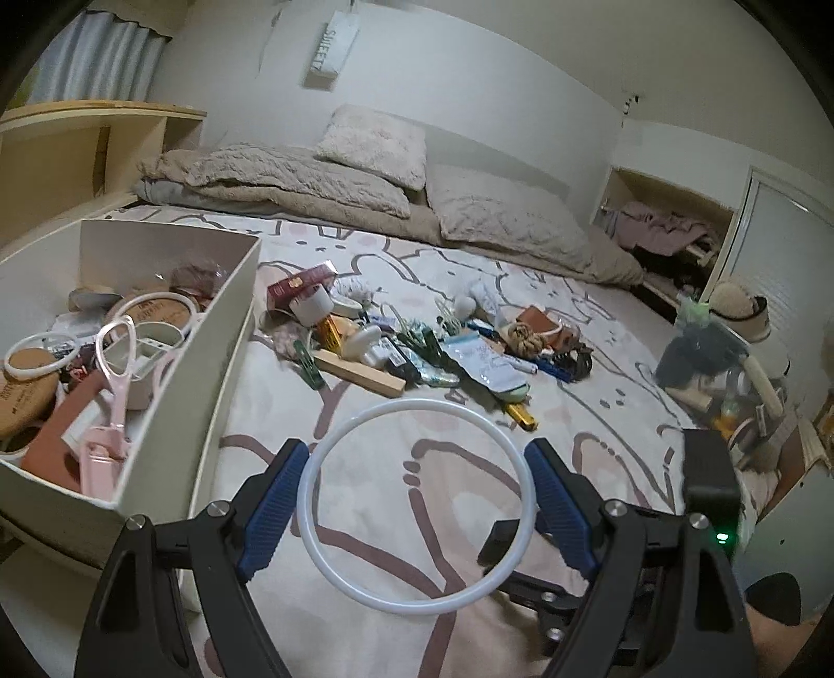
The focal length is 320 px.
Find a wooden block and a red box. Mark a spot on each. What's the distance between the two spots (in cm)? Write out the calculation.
Wooden block: pixel (380, 382), depth ≈ 30.9 cm
Red box: pixel (279, 295), depth ≈ 33.6 cm
Offset in the image plane ≈ 15.3 cm
Depth offset = 33.6 - 30.9 = 2.7 cm
Distance = √(offset in the image plane² + depth offset²) = √(15.3² + 2.7²) = 15.5 cm
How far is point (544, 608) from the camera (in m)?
0.124
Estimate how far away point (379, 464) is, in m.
0.240
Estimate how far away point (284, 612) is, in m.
0.124
